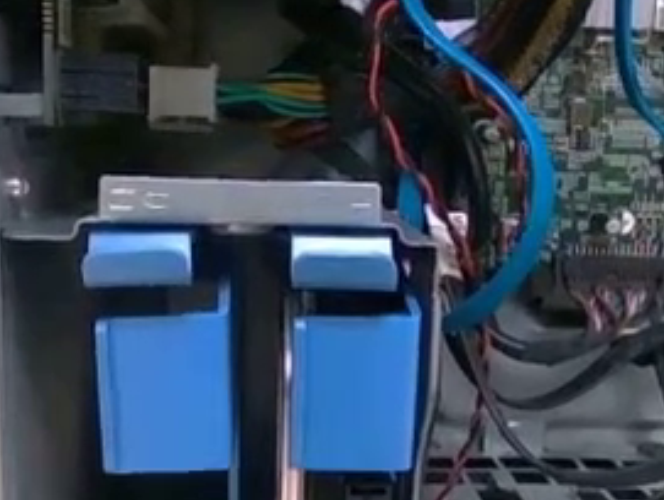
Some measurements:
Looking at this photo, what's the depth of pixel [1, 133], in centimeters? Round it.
15 cm
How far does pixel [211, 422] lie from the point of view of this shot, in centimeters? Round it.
16 cm
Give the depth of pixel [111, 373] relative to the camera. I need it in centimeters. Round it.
15 cm
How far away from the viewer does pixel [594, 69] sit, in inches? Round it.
11 in
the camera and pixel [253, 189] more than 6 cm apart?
Yes
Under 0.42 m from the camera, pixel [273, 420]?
Yes
